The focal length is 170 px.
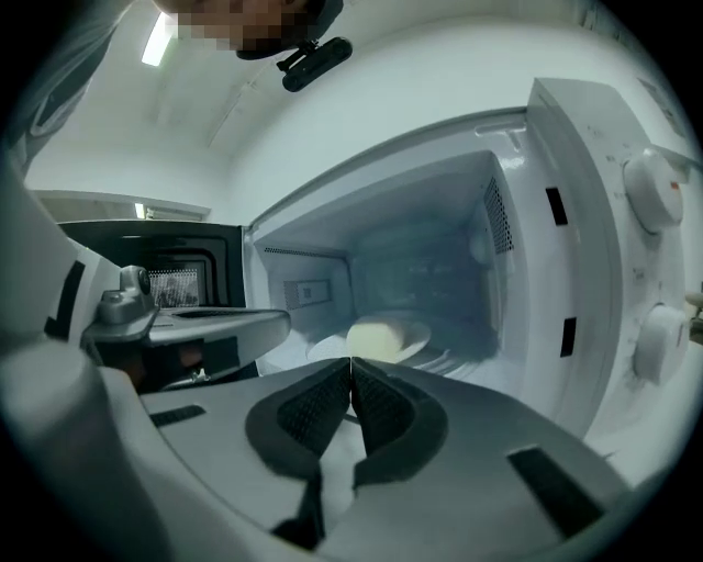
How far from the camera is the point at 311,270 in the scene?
0.335m

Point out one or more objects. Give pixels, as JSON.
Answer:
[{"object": "plate", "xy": [320, 348]}]

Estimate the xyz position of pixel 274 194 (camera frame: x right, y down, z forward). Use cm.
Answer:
(-64.3, -70.1, 122.3)

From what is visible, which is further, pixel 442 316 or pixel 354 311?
pixel 354 311

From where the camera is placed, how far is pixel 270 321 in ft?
0.373

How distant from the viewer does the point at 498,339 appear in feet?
0.450

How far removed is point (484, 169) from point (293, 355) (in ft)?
0.990

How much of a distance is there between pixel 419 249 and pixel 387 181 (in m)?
0.260

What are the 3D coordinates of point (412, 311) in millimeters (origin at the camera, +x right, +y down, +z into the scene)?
(138, 73, 360)

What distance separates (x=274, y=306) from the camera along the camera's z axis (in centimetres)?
24.8

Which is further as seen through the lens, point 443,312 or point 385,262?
point 385,262

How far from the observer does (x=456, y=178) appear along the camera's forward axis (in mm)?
110

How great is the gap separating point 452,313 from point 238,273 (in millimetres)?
389

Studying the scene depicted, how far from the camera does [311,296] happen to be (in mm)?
342

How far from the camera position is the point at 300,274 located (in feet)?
1.031

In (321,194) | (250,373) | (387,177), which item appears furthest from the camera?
(250,373)

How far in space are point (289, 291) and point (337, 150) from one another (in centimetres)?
100.6

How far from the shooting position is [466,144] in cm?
7.8
